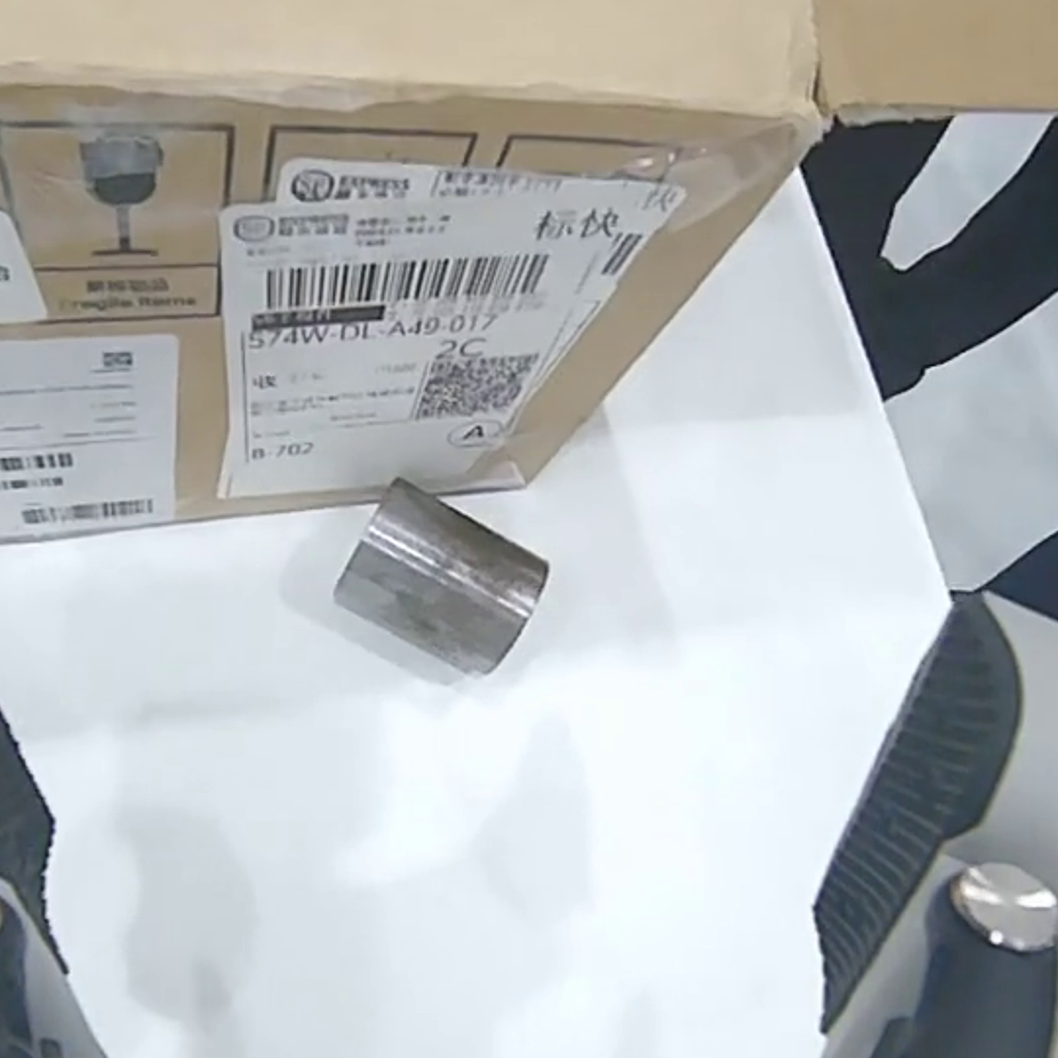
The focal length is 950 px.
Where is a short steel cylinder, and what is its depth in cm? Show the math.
Location: (443, 602)
Opposite edges: (363, 538), (523, 629)
Size in pixels = √((523 - 363)² + (629 - 538)²) = 184 px
Physical size ≈ 4.8 cm
Distance from the camera = focal length × physical size / size in pixels = 950 × 4.8 / 184 = 24.8 cm
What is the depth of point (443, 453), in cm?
25.7
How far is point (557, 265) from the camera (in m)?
0.18
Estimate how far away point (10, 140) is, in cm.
12.3
